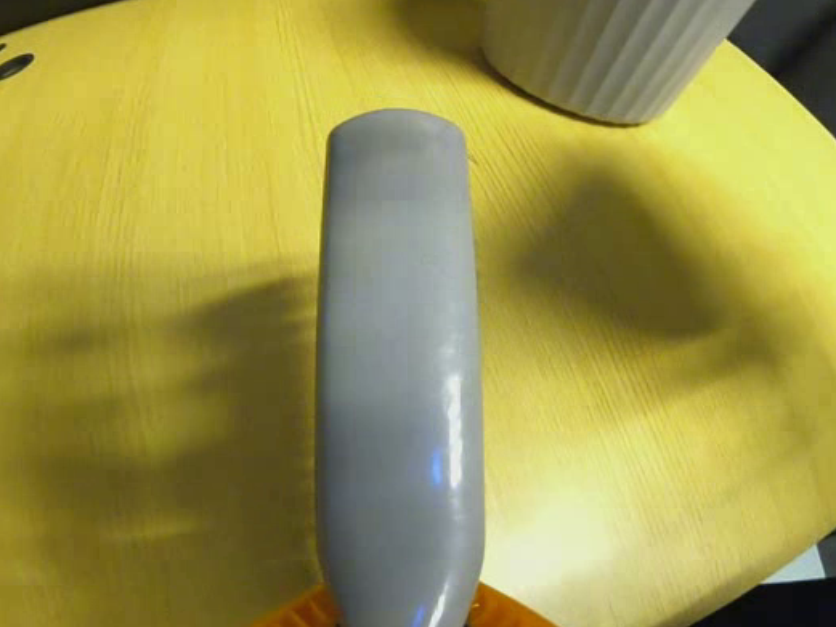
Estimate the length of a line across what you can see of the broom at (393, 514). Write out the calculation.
Physical span ~ 3.6 cm
Edges: (318, 514), (483, 514)
Span in the image = 483 - 318 = 165 px
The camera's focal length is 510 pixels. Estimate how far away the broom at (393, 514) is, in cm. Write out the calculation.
Distance = focal length * physical span / span in the image = 510 * 3.6 / 165 = 11.1 cm
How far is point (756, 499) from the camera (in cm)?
26.3
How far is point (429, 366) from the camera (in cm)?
10.9
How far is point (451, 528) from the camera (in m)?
0.101
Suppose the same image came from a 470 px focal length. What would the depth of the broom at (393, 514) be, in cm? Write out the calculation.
Distance = focal length * physical span / span in the image = 470 * 3.6 / 165 = 10.3 cm
